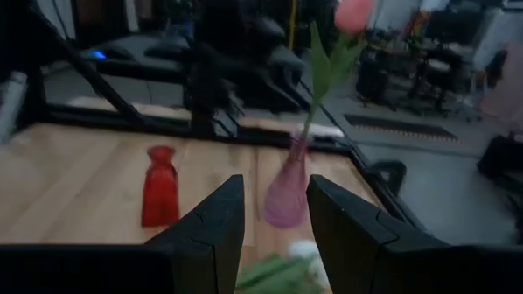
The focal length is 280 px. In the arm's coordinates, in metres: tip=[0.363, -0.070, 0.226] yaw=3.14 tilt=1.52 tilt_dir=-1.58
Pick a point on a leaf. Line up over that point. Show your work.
Leaf: pixel (320, 60)
Spot straight below the gripper: below the image
Gap right in the image ≈ 0.062 m
Gap up in the image ≈ 0.222 m
Image right, in the arm's axes = (cos(yaw), sin(yaw)) = (cos(3.14), sin(3.14)) = (-1.000, 0.002)
Image up, in the arm's axes = (-sin(yaw), cos(yaw)) = (-0.002, -1.000)
Move = gap right · image right + gap up · image up = 0.062 · (-1.000, 0.002) + 0.222 · (-0.002, -1.000) = (-0.062, -0.222) m
Goal = tip + move = (0.363, -0.070) + (-0.062, -0.222) = (0.301, -0.292) m
Length of the move = √((-0.062)² + (-0.222)²) = 0.230 m
Lined up before moving (within 0.02 m)? 0.230 ≥ 0.02, so no
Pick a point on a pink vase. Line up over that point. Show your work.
Pink vase: pixel (285, 200)
Spot straight below the gripper: below the image
Gap right in the image ≈ 0.069 m
Gap up in the image ≈ 0.260 m
Image right, in the arm's axes = (cos(yaw), sin(yaw)) = (cos(3.14), sin(3.14)) = (-1.000, 0.002)
Image up, in the arm's axes = (-sin(yaw), cos(yaw)) = (-0.002, -1.000)
Move = gap right · image right + gap up · image up = 0.069 · (-1.000, 0.002) + 0.260 · (-0.002, -1.000) = (-0.070, -0.260) m
Goal = tip + move = (0.363, -0.070) + (-0.070, -0.260) = (0.293, -0.330) m
Length of the move = √((-0.070)² + (-0.260)²) = 0.269 m
Lined up before moving (within 0.02 m)? 0.269 ≥ 0.02, so no
